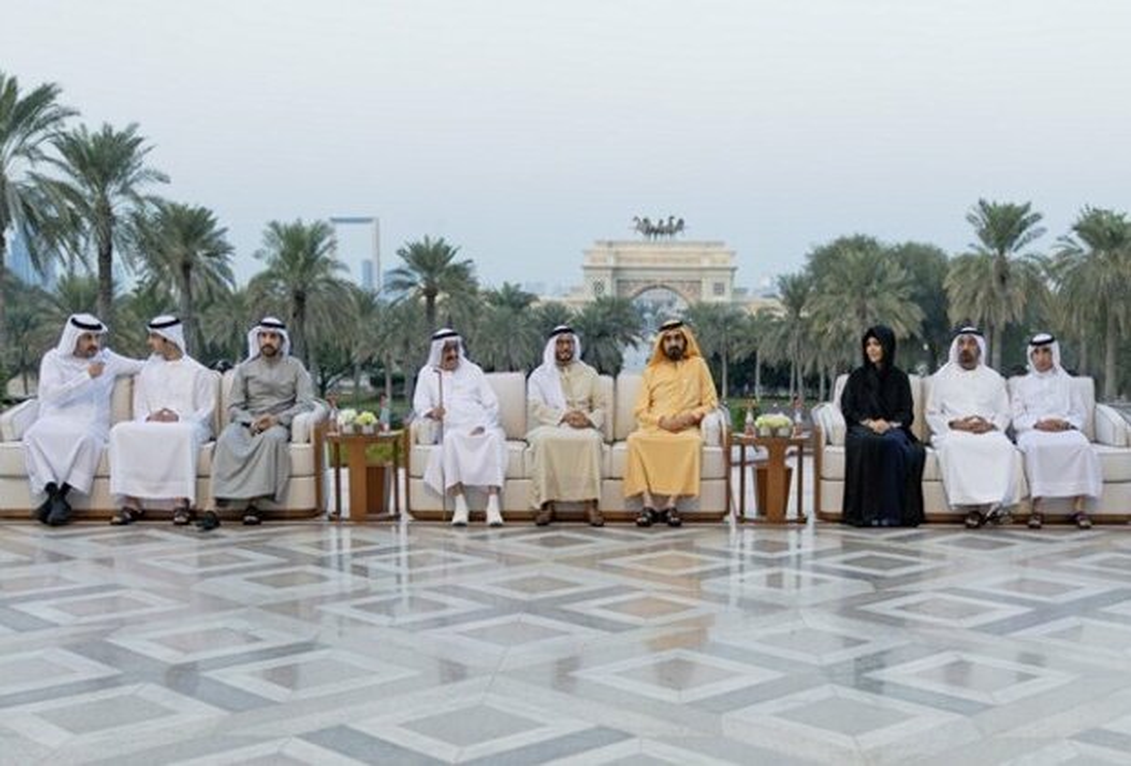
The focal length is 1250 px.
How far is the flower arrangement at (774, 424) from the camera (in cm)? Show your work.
Edges: (754, 424), (794, 425)
Actual size: about 24.9 cm
Size in the image = sqrt((794 - 754)^2 + (425 - 424)^2) = 40 px
Depth = focal length * actual size / size in the image = 1250 * 24.9 / 40 = 778.1 cm
